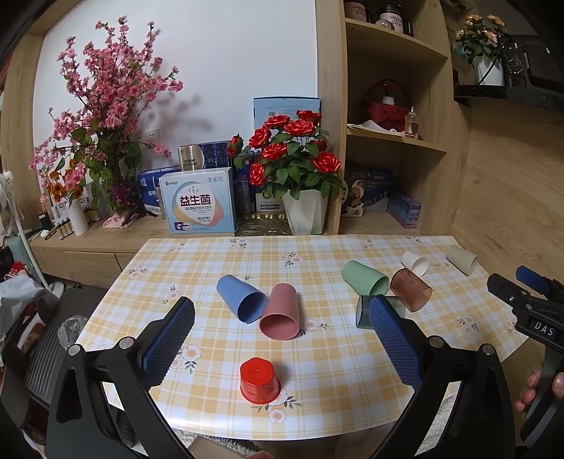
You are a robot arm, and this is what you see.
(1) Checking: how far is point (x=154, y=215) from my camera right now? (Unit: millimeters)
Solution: 968 millimeters
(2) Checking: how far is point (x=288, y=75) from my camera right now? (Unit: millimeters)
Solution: 759 millimeters
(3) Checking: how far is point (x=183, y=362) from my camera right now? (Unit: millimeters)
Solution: 314 millimeters
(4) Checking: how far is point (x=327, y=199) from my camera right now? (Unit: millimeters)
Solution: 716 millimeters
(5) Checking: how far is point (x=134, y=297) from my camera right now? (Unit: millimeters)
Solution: 443 millimeters
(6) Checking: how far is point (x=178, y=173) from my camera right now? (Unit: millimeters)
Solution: 701 millimeters
